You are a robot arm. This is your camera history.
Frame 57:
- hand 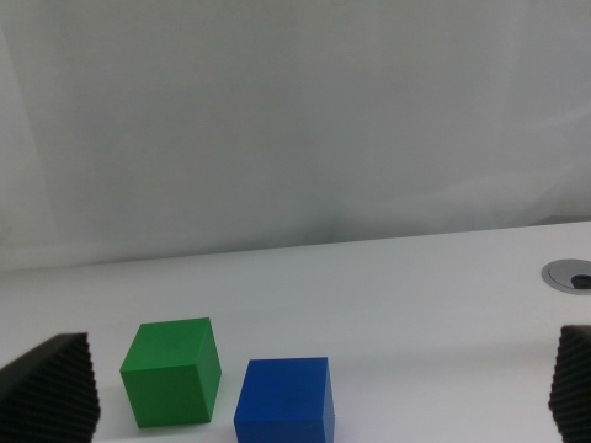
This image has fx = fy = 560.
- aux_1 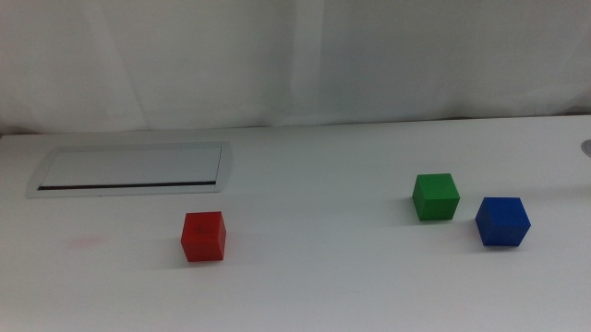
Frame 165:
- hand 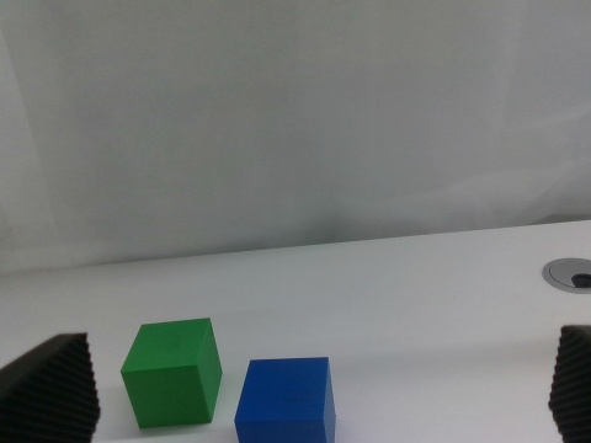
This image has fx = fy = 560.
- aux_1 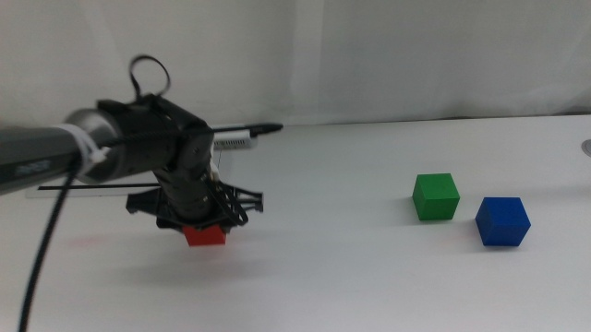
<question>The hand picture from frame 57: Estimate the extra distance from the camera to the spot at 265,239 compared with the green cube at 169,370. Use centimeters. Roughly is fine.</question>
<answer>25 centimetres</answer>
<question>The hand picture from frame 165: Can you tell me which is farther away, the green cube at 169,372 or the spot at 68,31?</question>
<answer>The spot at 68,31</answer>
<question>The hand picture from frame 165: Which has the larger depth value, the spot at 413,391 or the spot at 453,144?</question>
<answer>The spot at 453,144</answer>
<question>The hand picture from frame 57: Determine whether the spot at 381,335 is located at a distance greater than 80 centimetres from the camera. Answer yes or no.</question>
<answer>No</answer>
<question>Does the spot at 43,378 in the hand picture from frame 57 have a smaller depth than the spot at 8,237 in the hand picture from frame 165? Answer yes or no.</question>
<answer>Yes</answer>
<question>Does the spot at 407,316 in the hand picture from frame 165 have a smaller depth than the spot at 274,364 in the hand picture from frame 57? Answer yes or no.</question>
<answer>No</answer>
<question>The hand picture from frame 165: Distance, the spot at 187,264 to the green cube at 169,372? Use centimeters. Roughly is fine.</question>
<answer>24 centimetres</answer>
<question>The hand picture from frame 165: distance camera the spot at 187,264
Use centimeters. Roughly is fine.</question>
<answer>59 centimetres</answer>
